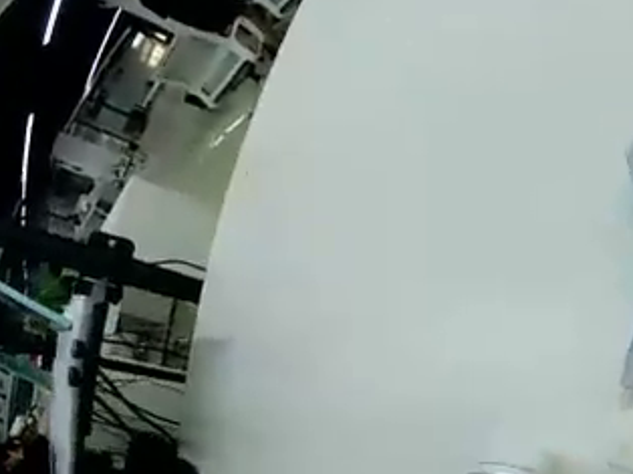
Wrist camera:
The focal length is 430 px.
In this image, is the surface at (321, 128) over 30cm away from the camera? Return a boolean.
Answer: true
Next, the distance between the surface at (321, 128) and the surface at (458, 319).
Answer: Around 27.4cm, point to point.
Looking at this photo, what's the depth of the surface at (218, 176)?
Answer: The depth is 338.8cm.
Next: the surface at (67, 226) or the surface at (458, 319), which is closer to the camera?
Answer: The surface at (458, 319), I think.
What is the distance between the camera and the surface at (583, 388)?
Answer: The surface at (583, 388) sits about 14.1cm away.
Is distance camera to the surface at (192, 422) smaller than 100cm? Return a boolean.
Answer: true
